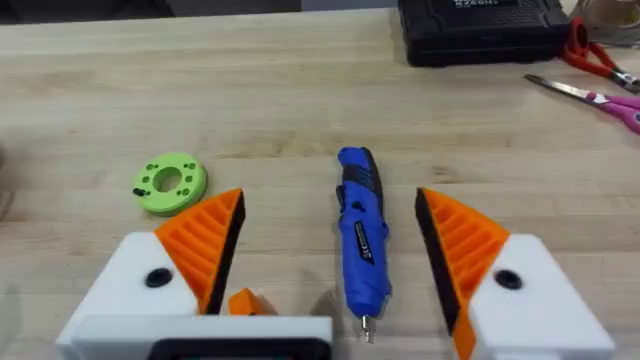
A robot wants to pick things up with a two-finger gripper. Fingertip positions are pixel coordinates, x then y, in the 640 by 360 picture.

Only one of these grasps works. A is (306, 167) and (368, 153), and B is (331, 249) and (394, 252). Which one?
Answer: B

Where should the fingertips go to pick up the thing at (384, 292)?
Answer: [[330, 236], [396, 231]]

